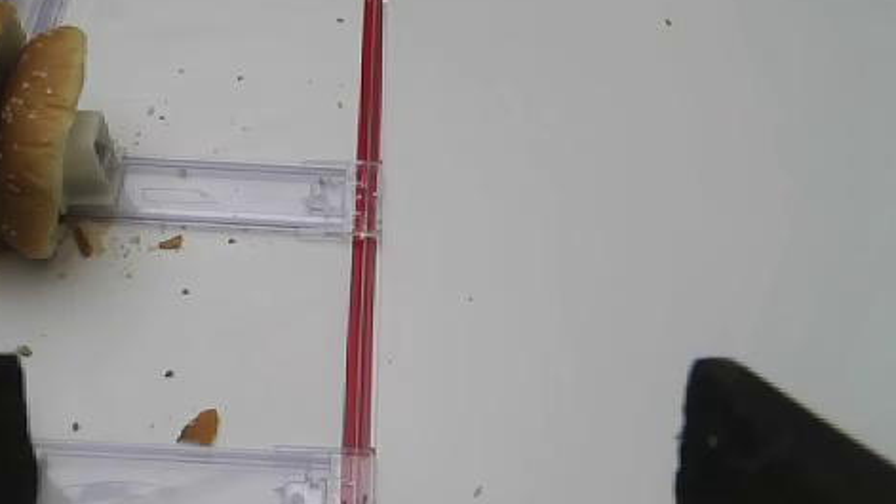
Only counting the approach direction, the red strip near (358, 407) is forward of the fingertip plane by 7 inches.
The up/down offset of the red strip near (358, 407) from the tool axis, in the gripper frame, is 5 inches down.
